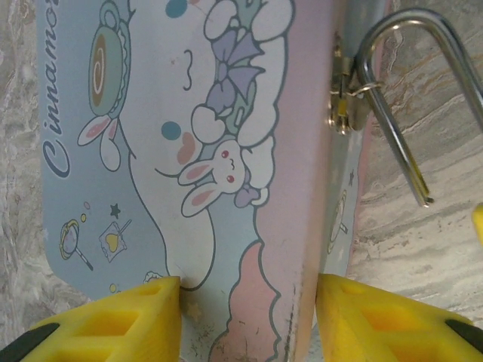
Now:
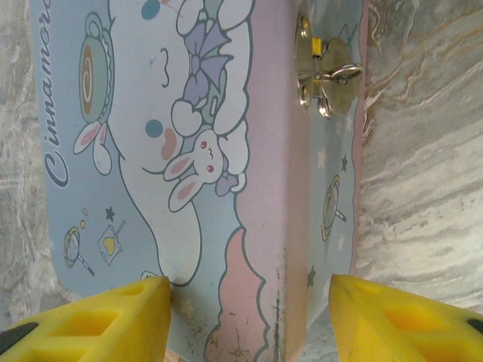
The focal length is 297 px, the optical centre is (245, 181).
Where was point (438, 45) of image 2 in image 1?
[418, 78]
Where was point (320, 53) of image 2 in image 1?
moved
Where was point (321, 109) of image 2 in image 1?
moved
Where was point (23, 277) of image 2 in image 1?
[5, 286]
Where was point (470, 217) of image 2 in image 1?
[447, 238]
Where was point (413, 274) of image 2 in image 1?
[395, 290]
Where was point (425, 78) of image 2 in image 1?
[407, 108]
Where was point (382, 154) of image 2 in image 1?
[367, 177]
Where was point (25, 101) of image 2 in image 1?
[9, 107]
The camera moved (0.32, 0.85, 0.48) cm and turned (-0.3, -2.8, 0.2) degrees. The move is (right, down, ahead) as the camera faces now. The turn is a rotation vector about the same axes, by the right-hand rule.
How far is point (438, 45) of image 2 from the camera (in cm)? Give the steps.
In image 1: (418, 78)
Lens distortion: small
Corrected for the turn = (418, 78) rotated by (0.3, 2.8, -0.2) degrees = (438, 72)
Parallax in y = 72 - 45 = 27 px
Pixels from centre = 72 - 181 = -109 px
Depth = (focal length * move down - pixels from centre * move ahead) / parallax = (297 * 0.85 - (-109) * 0.48) / 27 = (252.45 - (-52.32)) / 27 = 304.77 / 27 = 11.3 cm
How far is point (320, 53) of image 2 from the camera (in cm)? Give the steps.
In image 1: it moved, so can't triangulate
Estimated depth ~ 7.6 cm
